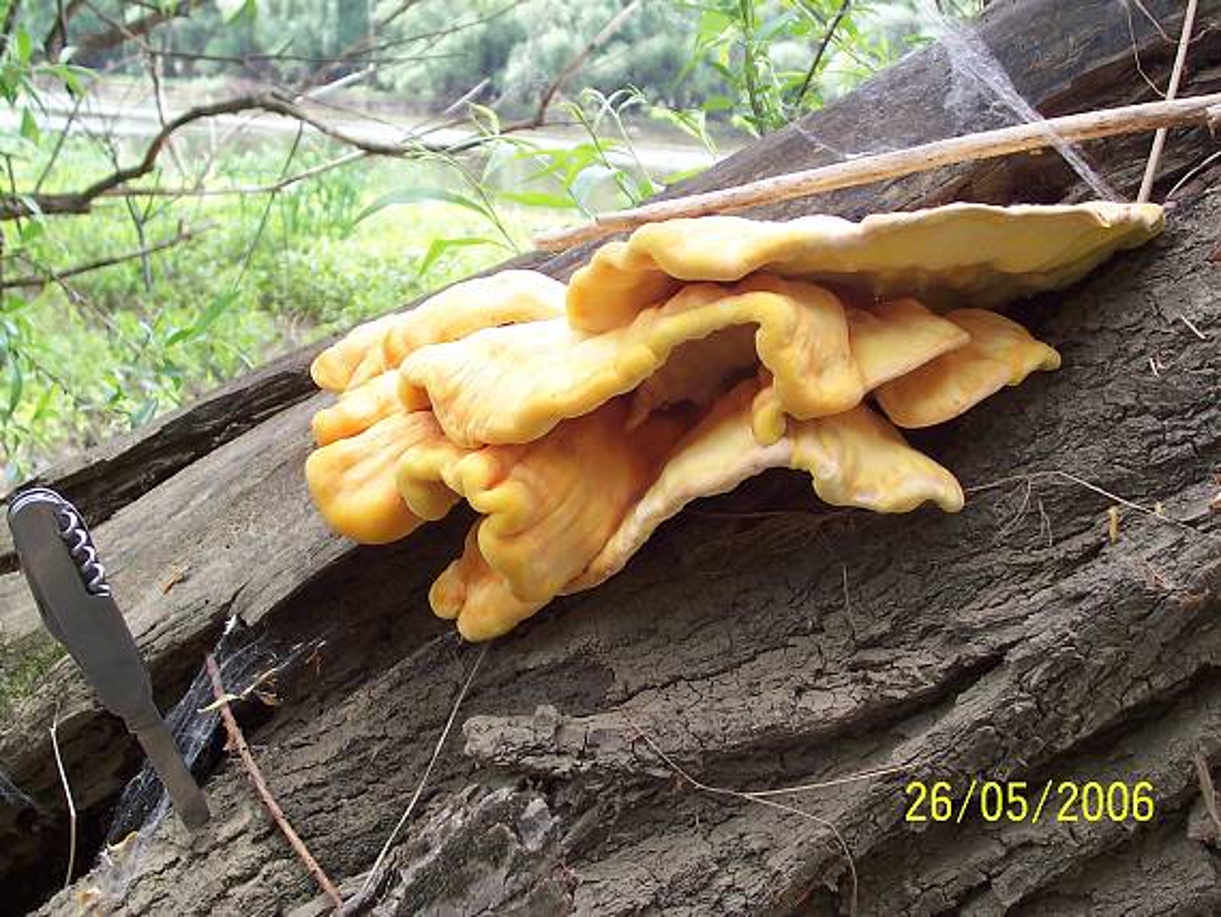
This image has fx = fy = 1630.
Q: Quick one: the dry stick located at (427, 772) nearer the lens than the green leaf located at (418, 200)? Answer yes or no.
A: yes
Q: Is the spot at (789, 733) nearer than 160cm to the camera or not? Answer yes or no.
A: yes
Q: Find the distance between the yellow-orange shelf mushroom and the camera. Report lengths in centimeters. Leave out the unit.
A: 72.9
Q: camera to the mushroom cap located at (864, 253) distance pls
Report lengths in centimeters. Leave out the unit.
A: 65.1
Q: Which is farther from the spot the photo was taken from, the spot at (240, 403) or the spot at (1177, 440)?
A: spot at (240, 403)
